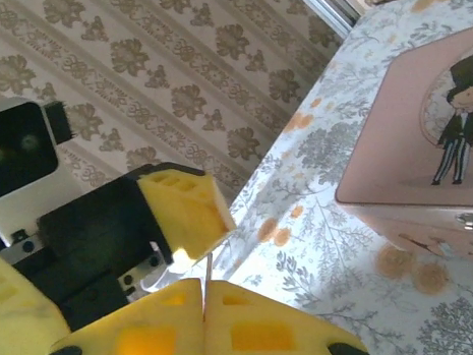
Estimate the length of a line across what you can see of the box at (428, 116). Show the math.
Physical size ≈ 18.8 cm
Endpoints: (428, 44), (428, 251)
Size in the image = 251 - 44 = 207 px
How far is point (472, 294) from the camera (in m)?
0.295
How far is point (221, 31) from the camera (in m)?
0.746
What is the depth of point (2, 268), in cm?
16.1
